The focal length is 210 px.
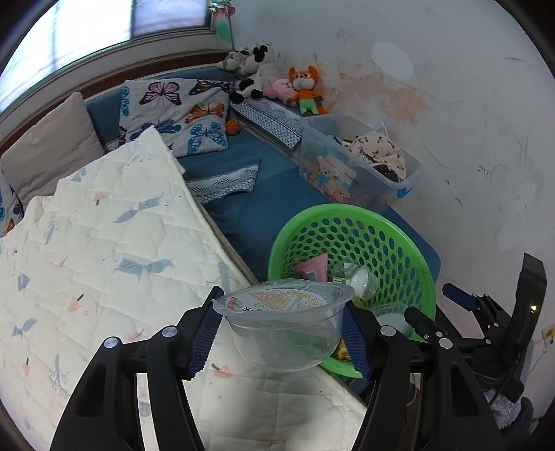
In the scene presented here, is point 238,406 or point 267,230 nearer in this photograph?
point 238,406

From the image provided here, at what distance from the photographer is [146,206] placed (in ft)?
0.961

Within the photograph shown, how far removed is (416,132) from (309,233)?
2.198 feet

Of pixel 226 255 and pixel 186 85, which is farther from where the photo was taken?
pixel 186 85

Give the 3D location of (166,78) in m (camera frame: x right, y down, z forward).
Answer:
(-0.575, -0.819, 0.774)

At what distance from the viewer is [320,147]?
2.276 ft

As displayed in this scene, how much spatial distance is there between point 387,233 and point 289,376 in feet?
0.936

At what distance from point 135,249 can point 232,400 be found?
0.225m

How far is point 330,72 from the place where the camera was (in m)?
0.752

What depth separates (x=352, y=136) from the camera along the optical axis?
83.1 centimetres

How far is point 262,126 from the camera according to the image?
944 millimetres

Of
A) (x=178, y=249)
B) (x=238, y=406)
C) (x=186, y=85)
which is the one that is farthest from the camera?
(x=186, y=85)

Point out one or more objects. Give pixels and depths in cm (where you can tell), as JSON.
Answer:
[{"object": "clear plastic bowl", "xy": [284, 342]}, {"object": "cream quilt", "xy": [104, 260], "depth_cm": 22.7}, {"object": "green basket", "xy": [347, 212], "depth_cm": 34.6}]

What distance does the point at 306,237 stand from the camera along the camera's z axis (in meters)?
0.355

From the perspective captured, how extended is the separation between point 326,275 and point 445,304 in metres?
0.875

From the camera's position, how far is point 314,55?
0.750 metres

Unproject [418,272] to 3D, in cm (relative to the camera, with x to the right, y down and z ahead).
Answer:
(24.1, 6.2, 30.3)

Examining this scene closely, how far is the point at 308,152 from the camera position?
754mm
